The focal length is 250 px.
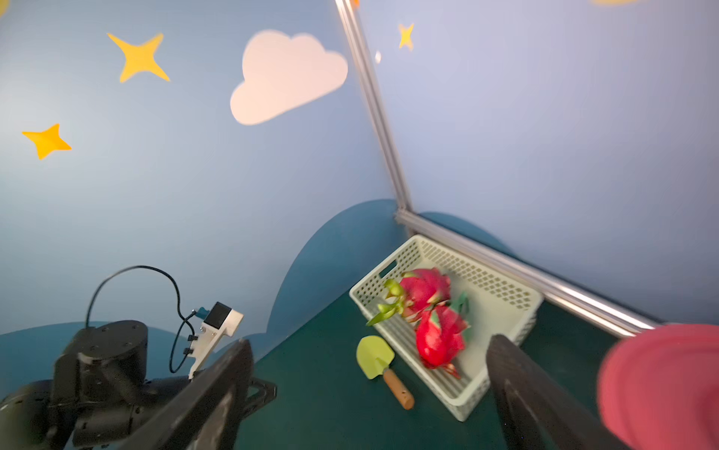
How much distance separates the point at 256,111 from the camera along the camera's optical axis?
1.923 feet

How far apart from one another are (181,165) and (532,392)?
0.66 metres

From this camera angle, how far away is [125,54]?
1.510ft

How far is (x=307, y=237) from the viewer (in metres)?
0.72

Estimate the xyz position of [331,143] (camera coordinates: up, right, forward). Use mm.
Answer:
(184, -74, 693)

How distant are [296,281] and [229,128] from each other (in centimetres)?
41.2

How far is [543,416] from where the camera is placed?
0.06 metres

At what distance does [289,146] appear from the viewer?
2.103 feet

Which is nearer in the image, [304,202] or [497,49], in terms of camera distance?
[497,49]

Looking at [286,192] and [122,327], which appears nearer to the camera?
[122,327]

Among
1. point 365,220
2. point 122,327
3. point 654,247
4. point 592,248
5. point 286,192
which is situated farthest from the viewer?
point 365,220

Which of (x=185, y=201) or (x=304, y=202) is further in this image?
(x=304, y=202)

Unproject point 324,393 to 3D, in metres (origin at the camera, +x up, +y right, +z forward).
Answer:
(-0.367, -0.077, 0.557)

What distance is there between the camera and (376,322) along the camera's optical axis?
55.3 cm

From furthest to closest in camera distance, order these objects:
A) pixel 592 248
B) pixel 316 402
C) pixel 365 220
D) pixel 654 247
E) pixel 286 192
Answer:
pixel 365 220 → pixel 286 192 → pixel 316 402 → pixel 592 248 → pixel 654 247

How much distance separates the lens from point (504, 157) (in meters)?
0.49

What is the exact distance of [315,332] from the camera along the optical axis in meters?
0.70

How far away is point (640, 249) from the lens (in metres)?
0.38

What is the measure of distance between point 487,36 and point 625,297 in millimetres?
469

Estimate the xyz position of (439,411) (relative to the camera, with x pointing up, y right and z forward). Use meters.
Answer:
(-0.327, 0.145, 0.451)

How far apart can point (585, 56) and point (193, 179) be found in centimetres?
71.4

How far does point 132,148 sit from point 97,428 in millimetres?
439

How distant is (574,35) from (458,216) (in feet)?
1.36
